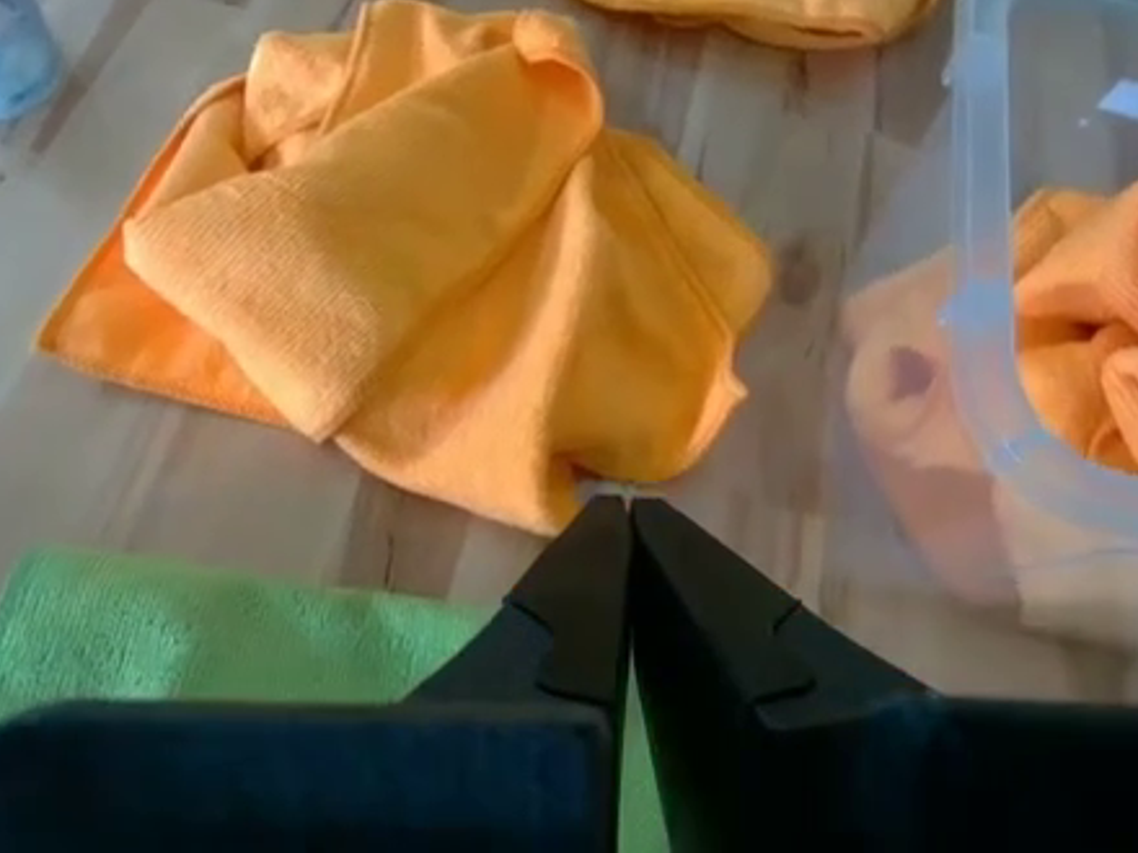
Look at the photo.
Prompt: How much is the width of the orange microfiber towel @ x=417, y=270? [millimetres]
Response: It measures about 247 mm.

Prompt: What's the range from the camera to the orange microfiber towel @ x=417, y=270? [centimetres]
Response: It's roughly 30.4 cm from the lens.

